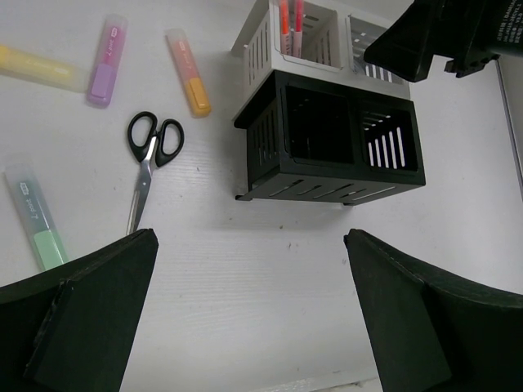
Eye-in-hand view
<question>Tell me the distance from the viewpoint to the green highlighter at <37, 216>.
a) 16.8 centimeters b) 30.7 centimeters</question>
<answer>b)</answer>
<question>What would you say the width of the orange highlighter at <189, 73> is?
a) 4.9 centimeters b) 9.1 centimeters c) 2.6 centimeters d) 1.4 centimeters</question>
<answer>c)</answer>
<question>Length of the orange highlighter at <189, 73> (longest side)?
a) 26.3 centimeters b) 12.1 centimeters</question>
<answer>b)</answer>
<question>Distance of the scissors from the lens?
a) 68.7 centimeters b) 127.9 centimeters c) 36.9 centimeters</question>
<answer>c)</answer>
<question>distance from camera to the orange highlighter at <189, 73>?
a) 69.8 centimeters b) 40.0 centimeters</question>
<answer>b)</answer>
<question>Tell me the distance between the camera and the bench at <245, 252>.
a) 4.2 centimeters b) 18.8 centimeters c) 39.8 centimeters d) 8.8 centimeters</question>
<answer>c)</answer>
